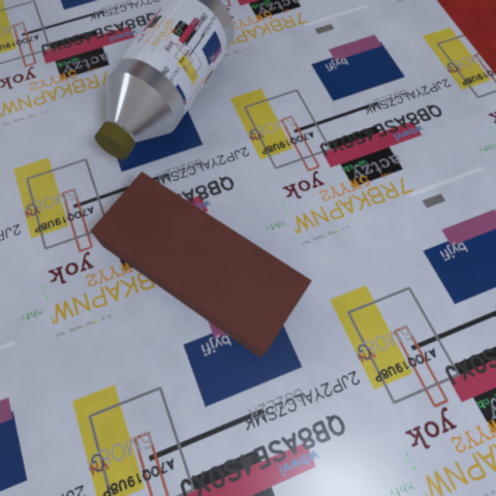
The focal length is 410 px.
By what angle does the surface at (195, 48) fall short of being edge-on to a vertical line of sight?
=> 45 degrees
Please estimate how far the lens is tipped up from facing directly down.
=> 20 degrees
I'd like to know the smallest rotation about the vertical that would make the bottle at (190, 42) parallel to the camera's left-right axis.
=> 64 degrees
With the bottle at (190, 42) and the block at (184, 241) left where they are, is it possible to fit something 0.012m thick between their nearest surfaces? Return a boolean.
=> True
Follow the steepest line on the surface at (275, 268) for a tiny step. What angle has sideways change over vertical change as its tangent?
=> 90 degrees
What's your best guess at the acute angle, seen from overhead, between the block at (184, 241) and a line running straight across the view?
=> 33 degrees
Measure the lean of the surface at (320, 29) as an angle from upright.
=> 90 degrees
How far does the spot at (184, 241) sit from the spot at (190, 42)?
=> 0.164m
